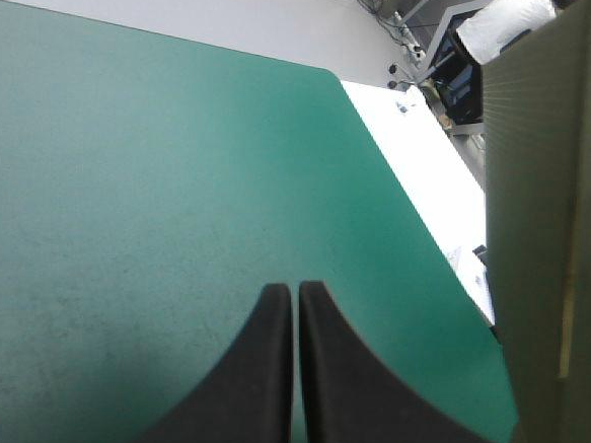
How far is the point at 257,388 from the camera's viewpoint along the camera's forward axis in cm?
7.6

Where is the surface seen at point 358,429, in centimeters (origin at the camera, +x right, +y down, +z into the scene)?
(0.8, 2.6, 6.5)

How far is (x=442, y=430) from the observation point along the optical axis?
64mm

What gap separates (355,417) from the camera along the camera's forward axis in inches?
2.68

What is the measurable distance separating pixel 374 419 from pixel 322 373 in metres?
0.015

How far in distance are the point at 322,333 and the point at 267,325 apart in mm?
11

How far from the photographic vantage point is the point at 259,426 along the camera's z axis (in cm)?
6.6

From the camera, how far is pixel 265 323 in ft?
0.315

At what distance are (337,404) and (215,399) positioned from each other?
1.7cm

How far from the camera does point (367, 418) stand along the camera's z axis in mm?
68

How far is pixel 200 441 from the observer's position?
0.205ft

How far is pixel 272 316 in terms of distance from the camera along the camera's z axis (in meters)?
0.099

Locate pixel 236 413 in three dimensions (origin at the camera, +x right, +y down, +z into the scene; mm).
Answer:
(-8, 26, 69)

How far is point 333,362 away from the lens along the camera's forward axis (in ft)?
0.273

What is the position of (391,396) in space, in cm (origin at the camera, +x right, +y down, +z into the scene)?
(1.4, 2.5, 7.4)
